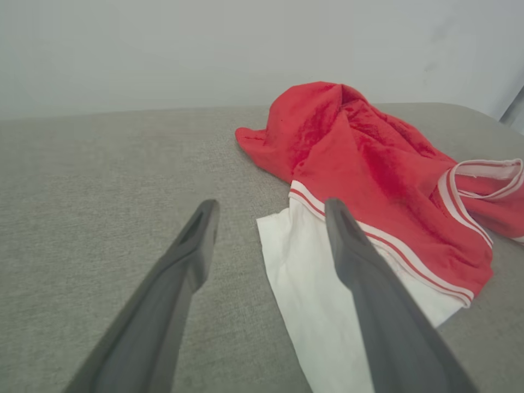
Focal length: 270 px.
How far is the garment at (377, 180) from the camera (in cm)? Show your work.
Physical span ≈ 23.9 cm
Opposite edges: (322, 82), (453, 313)
Apparent span = sqrt((453 - 322)^2 + (313 - 82)^2) = 266 px
Depth = focal length * physical span / apparent span = 270 * 23.9 / 266 = 24.3 cm
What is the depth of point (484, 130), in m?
0.464
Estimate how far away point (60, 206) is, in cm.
20.9
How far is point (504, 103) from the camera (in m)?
0.947
